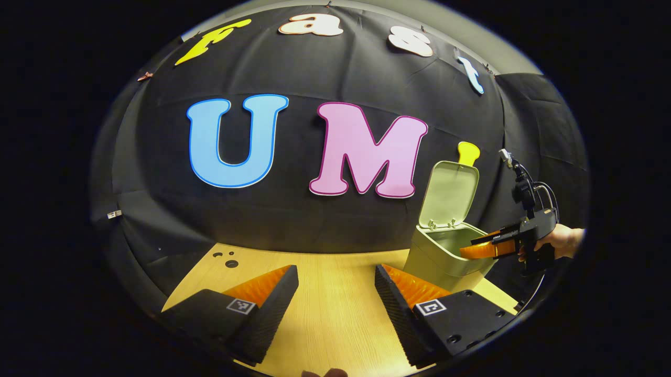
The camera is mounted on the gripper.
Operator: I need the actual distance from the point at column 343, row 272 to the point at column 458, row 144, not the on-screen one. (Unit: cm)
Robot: 70.1 cm
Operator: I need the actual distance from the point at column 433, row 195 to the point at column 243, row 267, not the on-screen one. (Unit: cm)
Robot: 65.6 cm
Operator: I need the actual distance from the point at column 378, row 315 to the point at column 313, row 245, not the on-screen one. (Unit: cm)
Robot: 36.3 cm
